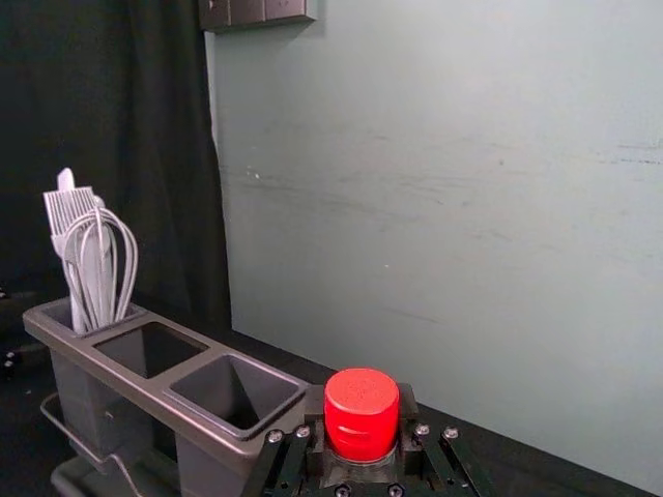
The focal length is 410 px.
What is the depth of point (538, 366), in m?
0.667
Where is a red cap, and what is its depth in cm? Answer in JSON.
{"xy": [365, 435], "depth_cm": 13.0}
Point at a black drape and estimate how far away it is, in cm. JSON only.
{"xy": [105, 98], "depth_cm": 77.6}
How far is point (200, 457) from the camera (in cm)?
21.6
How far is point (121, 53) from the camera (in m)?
0.774
